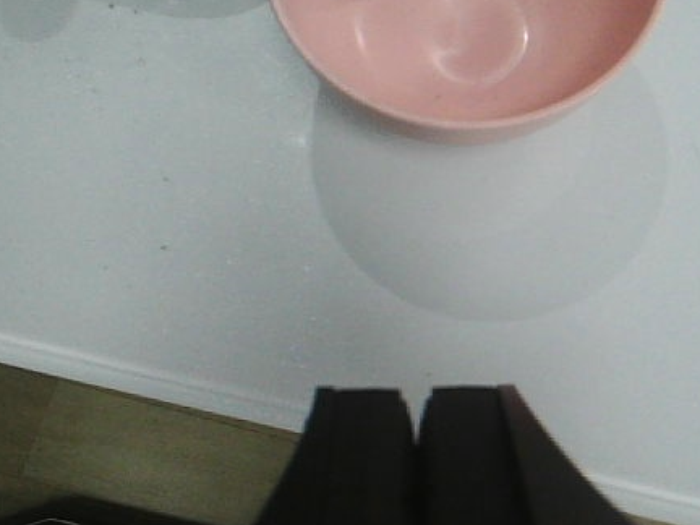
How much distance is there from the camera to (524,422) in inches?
3.84

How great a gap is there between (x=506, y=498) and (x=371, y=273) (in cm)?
20.7

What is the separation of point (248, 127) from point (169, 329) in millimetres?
83

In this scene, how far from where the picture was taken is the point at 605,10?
10.82 inches

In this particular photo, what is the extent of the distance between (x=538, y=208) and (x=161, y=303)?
14.3 cm

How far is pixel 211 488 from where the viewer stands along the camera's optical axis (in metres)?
1.034

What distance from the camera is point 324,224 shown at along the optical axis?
0.299 meters

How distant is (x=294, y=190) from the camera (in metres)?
0.304

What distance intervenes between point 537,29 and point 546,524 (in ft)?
0.866

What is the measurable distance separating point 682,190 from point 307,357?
0.152m

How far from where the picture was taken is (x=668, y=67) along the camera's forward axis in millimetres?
306

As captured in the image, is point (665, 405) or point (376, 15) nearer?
point (665, 405)

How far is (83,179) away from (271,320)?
3.60 inches

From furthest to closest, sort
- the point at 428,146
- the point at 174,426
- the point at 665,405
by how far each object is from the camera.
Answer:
1. the point at 174,426
2. the point at 428,146
3. the point at 665,405

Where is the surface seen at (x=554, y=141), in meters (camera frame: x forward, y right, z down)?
(0.301, 0.079, -0.046)

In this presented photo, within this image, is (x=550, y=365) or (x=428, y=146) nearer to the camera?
(x=550, y=365)

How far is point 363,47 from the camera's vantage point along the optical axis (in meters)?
0.311

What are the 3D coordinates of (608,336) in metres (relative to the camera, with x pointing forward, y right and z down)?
(0.279, 0.091, 0.026)

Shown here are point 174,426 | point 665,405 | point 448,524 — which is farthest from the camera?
point 174,426

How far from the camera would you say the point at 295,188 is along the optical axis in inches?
11.97

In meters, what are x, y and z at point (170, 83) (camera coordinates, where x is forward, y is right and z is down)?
(0.320, -0.071, -0.071)

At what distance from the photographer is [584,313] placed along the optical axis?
282 millimetres

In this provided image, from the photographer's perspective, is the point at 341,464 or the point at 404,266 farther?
the point at 404,266
